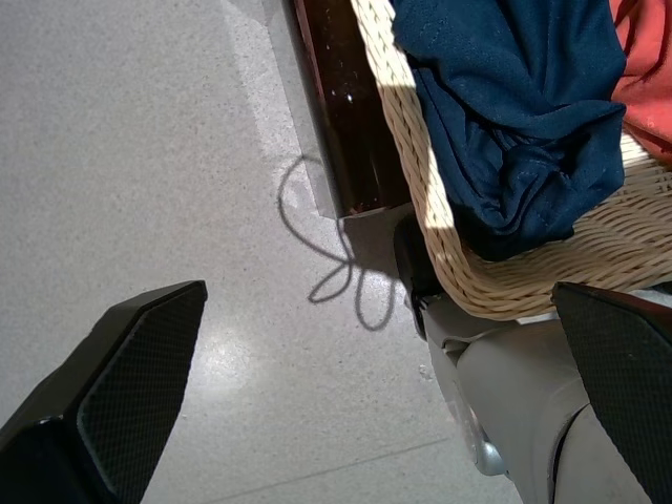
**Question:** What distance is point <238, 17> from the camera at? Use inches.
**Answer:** 19.5 in.

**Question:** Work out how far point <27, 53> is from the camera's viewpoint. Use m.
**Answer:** 0.526 m.

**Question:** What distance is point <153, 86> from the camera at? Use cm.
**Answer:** 51.9 cm.

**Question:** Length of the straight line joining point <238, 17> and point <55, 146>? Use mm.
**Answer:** 299 mm.

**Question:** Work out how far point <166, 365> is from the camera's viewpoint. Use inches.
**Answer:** 3.5 in.

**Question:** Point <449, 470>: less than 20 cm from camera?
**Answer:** No.

